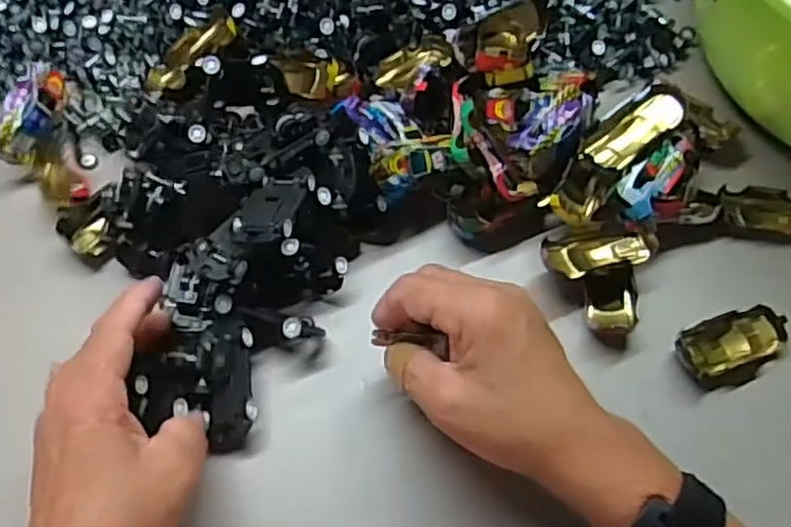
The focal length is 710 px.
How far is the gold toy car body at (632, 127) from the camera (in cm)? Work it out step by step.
Edge pixels: (593, 163), (681, 100)
True size ≈ 6.4 cm
Size in pixels = √((681 - 593)² + (163 - 100)²) = 108 px
Depth = focal length · true size / size in pixels = 710 · 6.4 / 108 = 42.1 cm
